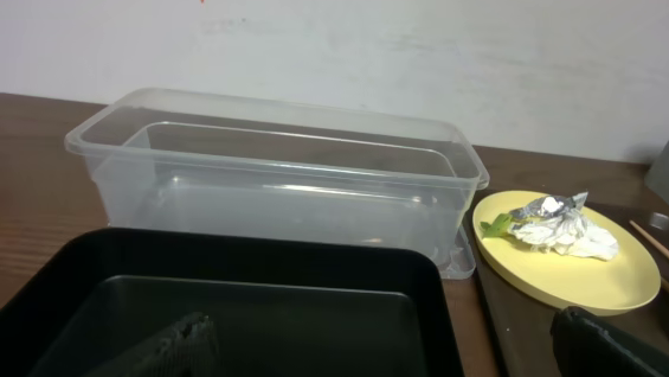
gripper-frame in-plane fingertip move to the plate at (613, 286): right: 22.7 centimetres, down: 17.3 centimetres
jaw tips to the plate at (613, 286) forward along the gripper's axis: 22.6 centimetres
